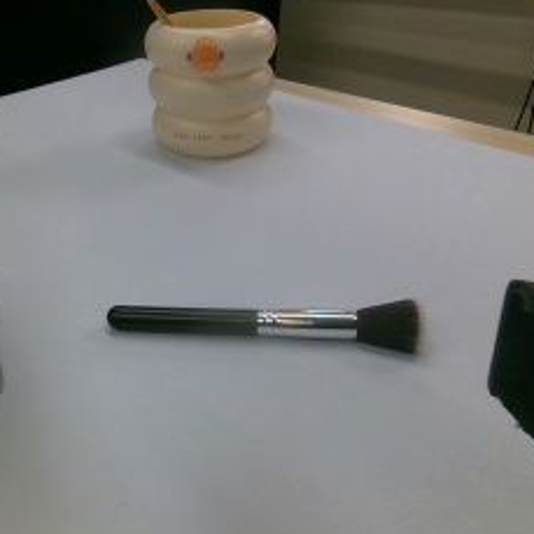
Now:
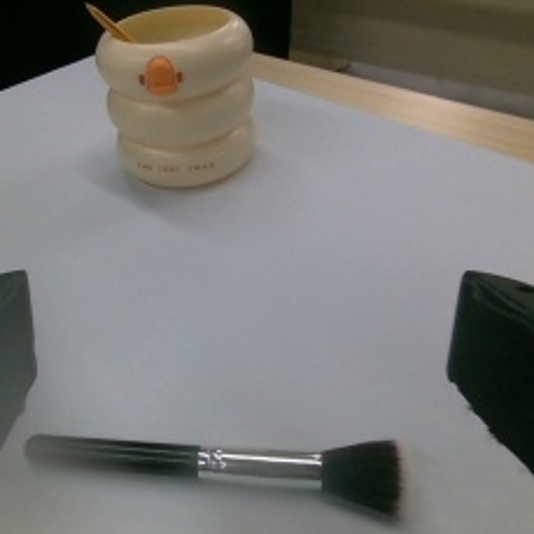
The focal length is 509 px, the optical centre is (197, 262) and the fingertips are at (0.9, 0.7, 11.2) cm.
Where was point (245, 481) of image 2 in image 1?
[295, 334]
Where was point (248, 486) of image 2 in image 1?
[296, 339]
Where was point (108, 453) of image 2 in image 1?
[179, 316]
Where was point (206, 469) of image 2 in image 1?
[264, 325]
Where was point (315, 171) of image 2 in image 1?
[326, 152]
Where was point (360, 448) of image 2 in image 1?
[387, 306]
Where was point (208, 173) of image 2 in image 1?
[235, 144]
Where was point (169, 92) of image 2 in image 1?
[210, 68]
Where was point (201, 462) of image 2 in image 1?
[260, 320]
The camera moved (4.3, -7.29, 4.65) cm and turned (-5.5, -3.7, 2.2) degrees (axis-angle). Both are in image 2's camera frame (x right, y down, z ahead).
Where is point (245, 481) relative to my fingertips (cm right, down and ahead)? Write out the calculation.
In image 1: (295, 334)
Lens distortion: small
Without the rotation = (295, 334) rotated by (5.5, 3.7, -2.2) degrees = (330, 281)
Shift in y = 281 - 481 = -200 px
Pixels from centre = 281 - 262 = 19 px
Depth = (focal length * move down - pixels from centre * move ahead) / shift = (509 * (-7.29) - 19 * 4.65) / (-200) = (-3710.61 - 88.35) / (-200) = -3798.96 / (-200) = 19.0 cm
Right of the camera = (x - centre x) * depth / focal length = (245 - 197) * 19.0 / 509 = 1.8 cm
Down from the camera = (y - centre y) * depth / focal length = (481 - 262) * 19.0 / 509 = 8.2 cm
From the fingertips = (right, down, depth) - fingertips = (1.8, 8.2, 19.0) - (0.9, 0.7, 11.2) = (0.9, 7.5, 7.8) cm
Would the fingertips close on that exact spot? no
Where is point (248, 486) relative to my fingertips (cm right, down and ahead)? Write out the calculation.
In image 1: (296, 339)
Lens distortion: small
Without the rotation = (296, 339) rotated by (5.5, 3.7, -2.2) degrees = (331, 286)
Shift in y = 286 - 486 = -200 px
Pixels from centre = 286 - 262 = 24 px
Depth = (focal length * move down - pixels from centre * move ahead) / shift = (509 * (-7.29) - 24 * 4.65) / (-200) = (-3710.61 - 111.6) / (-200) = -3822.21 / (-200) = 19.1 cm
Right of the camera = (x - centre x) * depth / focal length = (248 - 197) * 19.1 / 509 = 1.9 cm
Down from the camera = (y - centre y) * depth / focal length = (486 - 262) * 19.1 / 509 = 8.4 cm
From the fingertips = (right, down, depth) - fingertips = (1.9, 8.4, 19.1) - (0.9, 0.7, 11.2) = (1.0, 7.7, 7.9) cm
Would the fingertips close on that exact spot? no
